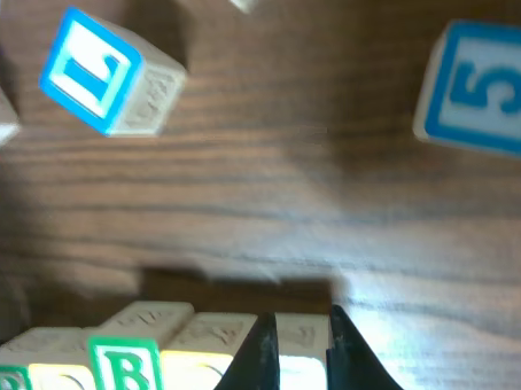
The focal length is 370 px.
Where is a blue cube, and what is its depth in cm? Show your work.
Position in the image: (497, 68)
Edges: (482, 148), (503, 26)
Apparent size = √((503 - 482)² + (148 - 26)²) = 124 px
Physical size ≈ 3.1 cm
Depth = focal length · physical size / apparent size = 370 · 3.1 / 124 = 9.2 cm
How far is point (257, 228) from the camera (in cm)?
15.0
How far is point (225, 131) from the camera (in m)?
0.146
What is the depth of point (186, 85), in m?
0.146
